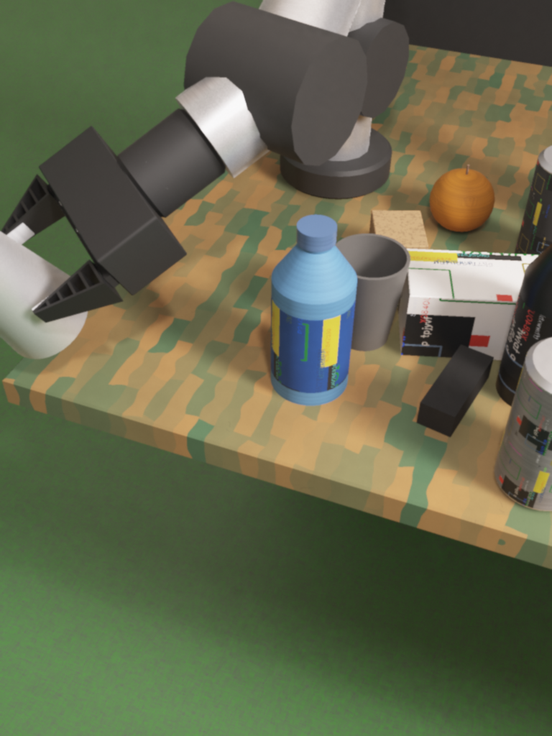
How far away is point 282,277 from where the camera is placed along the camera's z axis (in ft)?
2.099

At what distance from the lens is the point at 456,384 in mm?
691

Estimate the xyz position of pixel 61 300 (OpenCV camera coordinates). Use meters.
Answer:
(-0.160, -0.050, 0.627)

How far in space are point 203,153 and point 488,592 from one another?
3.600ft

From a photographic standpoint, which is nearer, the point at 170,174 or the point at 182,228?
the point at 170,174

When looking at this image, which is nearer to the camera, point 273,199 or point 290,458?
point 290,458

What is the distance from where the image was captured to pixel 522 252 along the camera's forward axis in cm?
82.7

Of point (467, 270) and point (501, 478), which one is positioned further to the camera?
point (467, 270)

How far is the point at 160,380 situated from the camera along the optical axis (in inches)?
28.55

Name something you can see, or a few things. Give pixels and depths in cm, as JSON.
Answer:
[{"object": "block", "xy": [454, 390], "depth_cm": 68.6}, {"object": "cup", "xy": [377, 291], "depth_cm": 69.9}]

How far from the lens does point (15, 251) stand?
62.9cm

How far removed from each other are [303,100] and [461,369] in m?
0.257

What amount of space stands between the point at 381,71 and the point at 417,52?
0.419 meters

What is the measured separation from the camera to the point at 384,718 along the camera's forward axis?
131.1 cm

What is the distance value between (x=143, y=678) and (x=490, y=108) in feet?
3.309

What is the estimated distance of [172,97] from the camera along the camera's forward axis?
113.05 inches

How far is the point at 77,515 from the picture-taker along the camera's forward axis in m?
1.588

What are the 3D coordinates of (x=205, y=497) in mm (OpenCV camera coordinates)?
(-137, 250, 1622)
